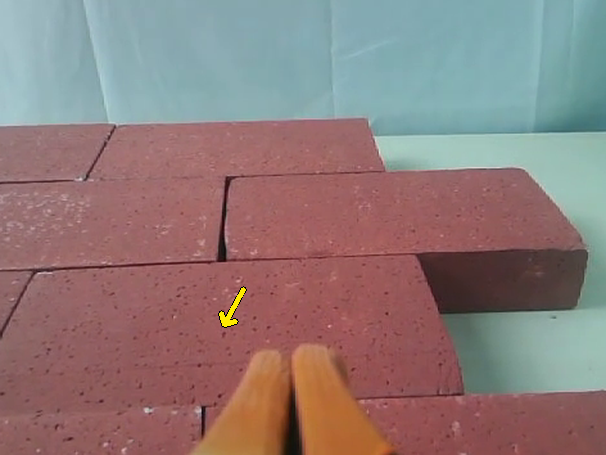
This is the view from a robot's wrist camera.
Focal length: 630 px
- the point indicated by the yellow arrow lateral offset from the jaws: 0.04 metres to the left
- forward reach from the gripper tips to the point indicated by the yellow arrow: 0.20 metres
